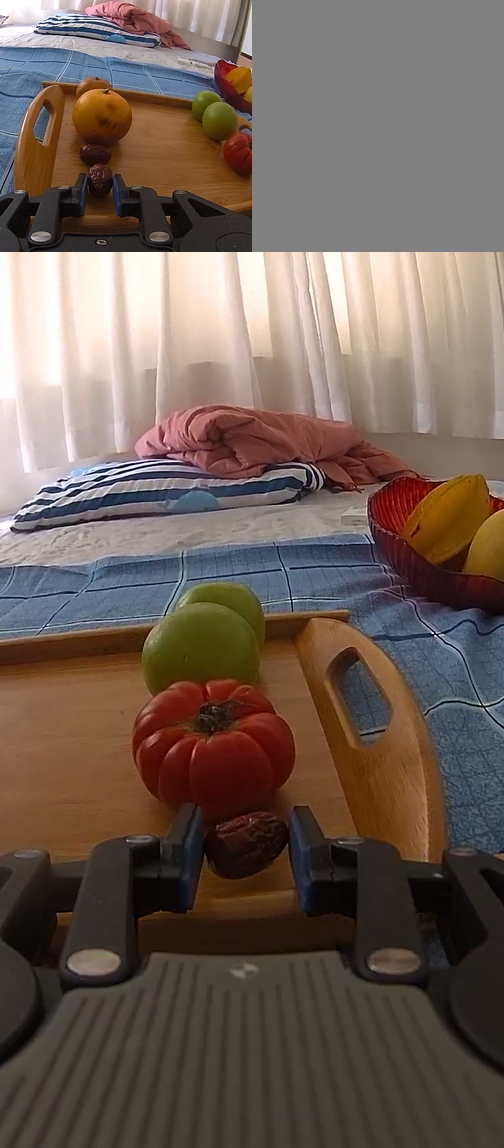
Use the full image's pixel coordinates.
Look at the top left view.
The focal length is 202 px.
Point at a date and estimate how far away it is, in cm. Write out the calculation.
Pixel: (100, 180)
Endpoints: (100, 163), (100, 197)
Size in pixels = 197 - 163 = 34 px
True size ≈ 2.7 cm
Distance from the camera = focal length * true size / size in pixels = 202 * 2.7 / 34 = 16.0 cm
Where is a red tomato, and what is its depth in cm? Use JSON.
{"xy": [244, 153], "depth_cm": 20.7}
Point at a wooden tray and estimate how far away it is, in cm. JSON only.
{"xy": [161, 148], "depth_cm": 24.8}
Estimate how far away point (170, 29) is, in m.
1.418
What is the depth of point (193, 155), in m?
0.246
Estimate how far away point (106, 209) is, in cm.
15.6
